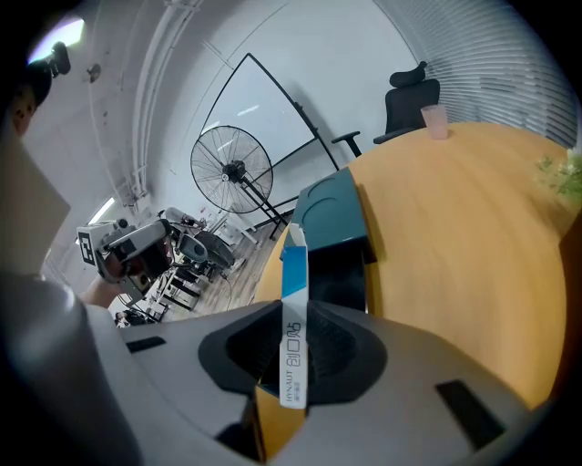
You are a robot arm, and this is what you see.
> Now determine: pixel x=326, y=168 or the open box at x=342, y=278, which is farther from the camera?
pixel x=326, y=168
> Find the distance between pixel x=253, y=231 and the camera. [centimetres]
292.0 centimetres
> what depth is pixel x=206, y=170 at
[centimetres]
101.6 centimetres
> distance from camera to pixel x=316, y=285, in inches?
8.2 inches
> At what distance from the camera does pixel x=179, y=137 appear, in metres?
1.688 metres
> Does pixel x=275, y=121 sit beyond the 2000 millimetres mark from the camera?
no
